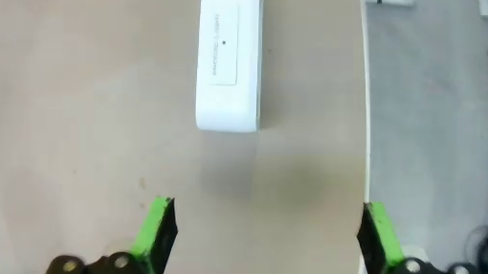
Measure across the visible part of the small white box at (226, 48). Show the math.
True span: about 4.8 cm
Edge pixels: (198, 48), (260, 50)
Span in pixels = sqrt((260 - 198)^2 + (50 - 48)^2) = 62 px
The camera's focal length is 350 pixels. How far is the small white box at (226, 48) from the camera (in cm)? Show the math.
Distance = focal length * true span / span in pixels = 350 * 4.8 / 62 = 27.1 cm
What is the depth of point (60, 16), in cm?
34.8
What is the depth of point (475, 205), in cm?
114.7
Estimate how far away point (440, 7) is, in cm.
120.1
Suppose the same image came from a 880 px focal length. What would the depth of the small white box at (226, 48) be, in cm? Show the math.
Distance = focal length * true span / span in pixels = 880 * 4.8 / 62 = 68.1 cm
